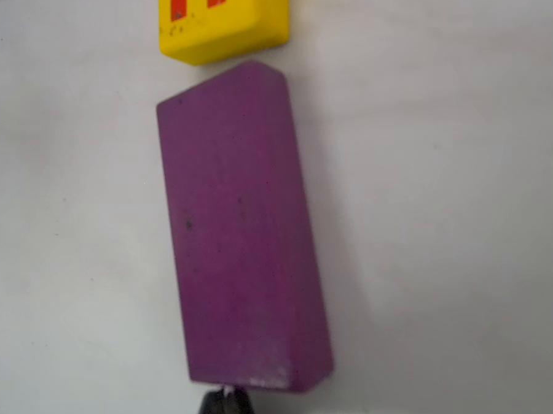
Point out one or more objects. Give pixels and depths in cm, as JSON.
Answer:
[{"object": "matt purple block", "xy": [243, 225], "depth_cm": 7.8}, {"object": "white marbled table", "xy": [541, 213], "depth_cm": 6.9}]

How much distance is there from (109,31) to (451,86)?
3.93 inches

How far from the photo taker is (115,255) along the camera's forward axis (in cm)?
12.1

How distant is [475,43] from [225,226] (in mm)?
52

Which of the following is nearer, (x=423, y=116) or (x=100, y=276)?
(x=423, y=116)

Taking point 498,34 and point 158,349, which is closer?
point 498,34

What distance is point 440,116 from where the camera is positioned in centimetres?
7.5

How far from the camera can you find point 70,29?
132 millimetres

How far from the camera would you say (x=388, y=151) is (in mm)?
80

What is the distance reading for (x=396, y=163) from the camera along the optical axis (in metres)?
0.079

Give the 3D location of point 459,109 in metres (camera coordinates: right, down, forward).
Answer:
(0.030, -0.016, 0.074)

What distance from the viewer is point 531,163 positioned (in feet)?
0.227

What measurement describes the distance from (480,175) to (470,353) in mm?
28

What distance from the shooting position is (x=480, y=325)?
0.074 m

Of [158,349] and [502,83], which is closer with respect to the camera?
[502,83]

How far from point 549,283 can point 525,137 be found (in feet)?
0.069

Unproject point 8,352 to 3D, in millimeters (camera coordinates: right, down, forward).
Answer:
(-109, 55, 157)

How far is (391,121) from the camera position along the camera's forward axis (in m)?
0.079
